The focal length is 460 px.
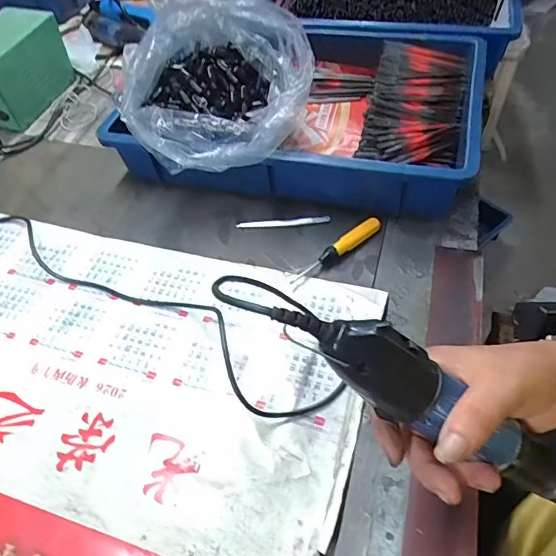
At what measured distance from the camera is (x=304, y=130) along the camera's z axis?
0.648 metres

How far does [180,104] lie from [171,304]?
24.8cm

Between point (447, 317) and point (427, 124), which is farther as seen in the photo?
point (427, 124)

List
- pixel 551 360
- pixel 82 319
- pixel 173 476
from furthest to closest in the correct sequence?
1. pixel 82 319
2. pixel 173 476
3. pixel 551 360

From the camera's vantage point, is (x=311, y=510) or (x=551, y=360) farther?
(x=311, y=510)

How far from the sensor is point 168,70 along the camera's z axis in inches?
23.62

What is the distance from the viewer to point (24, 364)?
1.502ft

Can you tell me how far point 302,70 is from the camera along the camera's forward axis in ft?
1.622

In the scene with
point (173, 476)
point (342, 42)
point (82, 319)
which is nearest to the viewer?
point (173, 476)

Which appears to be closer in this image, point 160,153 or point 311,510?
point 311,510

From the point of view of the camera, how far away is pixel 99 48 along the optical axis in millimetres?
829

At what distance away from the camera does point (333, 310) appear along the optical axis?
0.458 meters

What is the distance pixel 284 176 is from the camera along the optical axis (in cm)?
52.2

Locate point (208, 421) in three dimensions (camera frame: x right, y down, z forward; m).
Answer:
(-0.060, 0.125, 0.400)

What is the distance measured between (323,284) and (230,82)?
297 mm

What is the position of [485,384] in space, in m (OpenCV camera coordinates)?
(0.116, 0.060, 0.260)

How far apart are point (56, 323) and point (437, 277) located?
15.74 inches

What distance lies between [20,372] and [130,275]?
0.473 feet

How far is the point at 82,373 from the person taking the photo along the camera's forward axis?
1.456 ft

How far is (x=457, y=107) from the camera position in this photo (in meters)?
0.560

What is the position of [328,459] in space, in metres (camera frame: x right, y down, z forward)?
(0.040, 0.146, 0.371)

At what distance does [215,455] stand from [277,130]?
1.078 ft

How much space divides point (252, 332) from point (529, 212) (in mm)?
1273
